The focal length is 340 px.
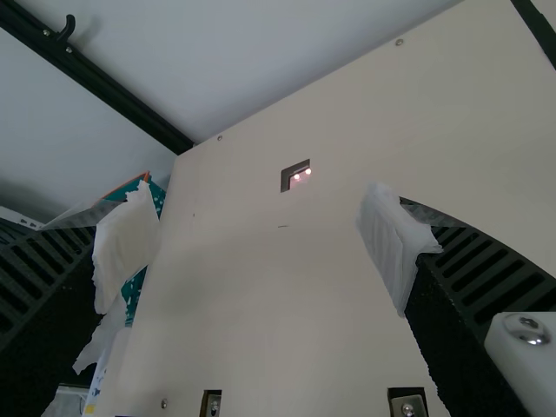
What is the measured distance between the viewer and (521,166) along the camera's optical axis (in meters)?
0.39

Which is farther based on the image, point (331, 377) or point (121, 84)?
point (121, 84)

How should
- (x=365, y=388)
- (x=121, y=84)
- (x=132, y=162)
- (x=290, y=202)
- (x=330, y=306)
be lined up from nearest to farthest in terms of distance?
(x=365, y=388) → (x=330, y=306) → (x=290, y=202) → (x=121, y=84) → (x=132, y=162)

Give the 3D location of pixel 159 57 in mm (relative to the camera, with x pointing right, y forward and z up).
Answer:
(-256, 728, 323)

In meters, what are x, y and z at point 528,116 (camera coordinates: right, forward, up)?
(0.307, 0.414, 0.112)

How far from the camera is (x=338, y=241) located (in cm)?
49.6

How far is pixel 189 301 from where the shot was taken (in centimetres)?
62.8

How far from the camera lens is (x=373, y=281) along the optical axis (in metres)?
0.44

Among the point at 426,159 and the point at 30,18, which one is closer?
the point at 426,159

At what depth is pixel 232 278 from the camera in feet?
1.94

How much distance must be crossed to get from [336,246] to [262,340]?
174mm

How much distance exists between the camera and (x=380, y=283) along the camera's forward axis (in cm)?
43.1

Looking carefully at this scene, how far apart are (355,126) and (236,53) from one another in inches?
12.38

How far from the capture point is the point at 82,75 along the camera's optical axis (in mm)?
737

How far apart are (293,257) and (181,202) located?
1.247ft

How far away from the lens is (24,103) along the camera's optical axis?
2.742 ft

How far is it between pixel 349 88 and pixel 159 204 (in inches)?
21.32

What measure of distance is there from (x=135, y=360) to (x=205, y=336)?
0.19 m

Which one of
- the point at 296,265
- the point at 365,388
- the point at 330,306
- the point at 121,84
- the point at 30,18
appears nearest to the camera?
the point at 365,388

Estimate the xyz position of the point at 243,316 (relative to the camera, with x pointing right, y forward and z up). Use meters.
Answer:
(-0.055, 0.536, -0.171)

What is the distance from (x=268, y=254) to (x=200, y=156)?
15.24 inches

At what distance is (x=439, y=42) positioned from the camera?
0.55 meters

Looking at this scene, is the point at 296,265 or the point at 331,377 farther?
the point at 296,265
